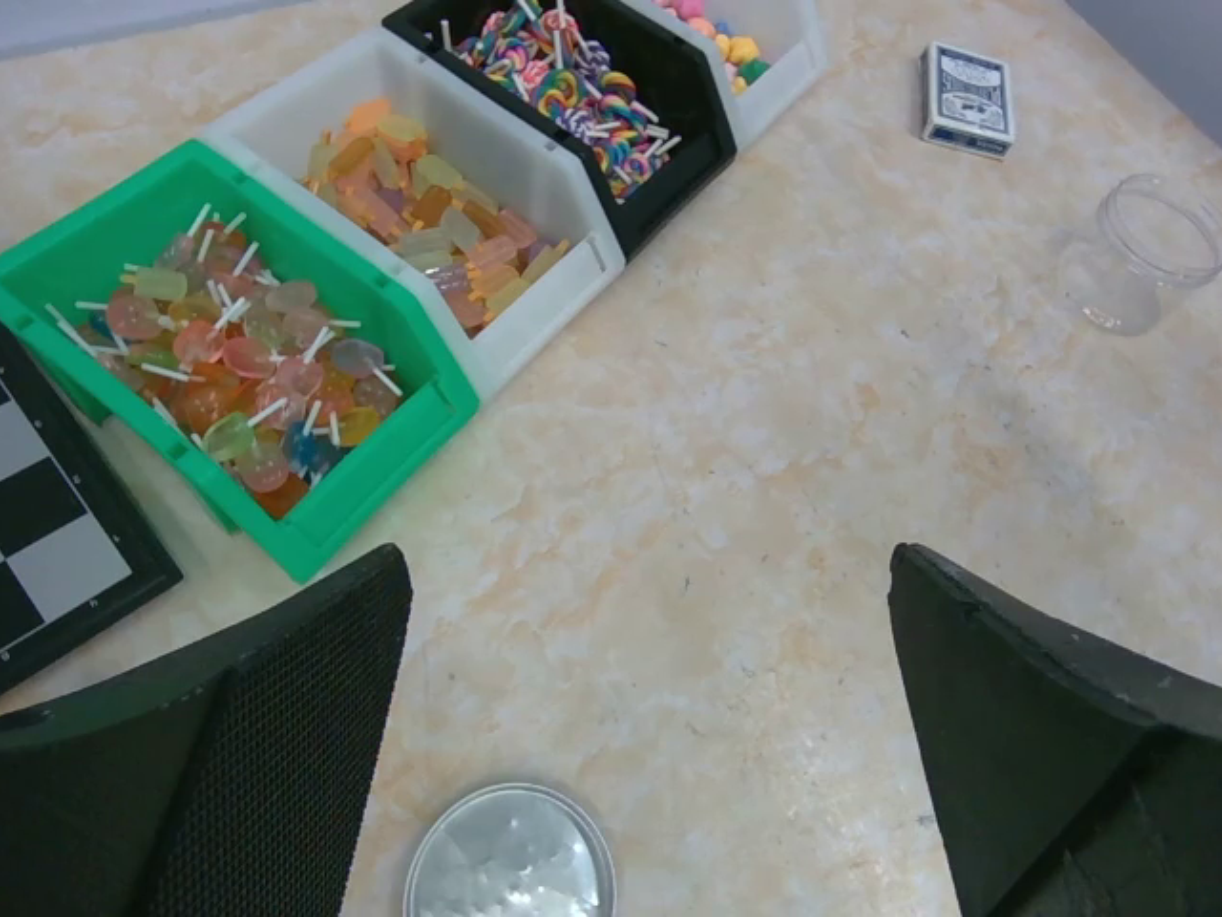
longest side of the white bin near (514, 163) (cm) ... 18.9
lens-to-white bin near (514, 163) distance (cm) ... 44.5
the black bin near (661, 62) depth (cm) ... 49.7
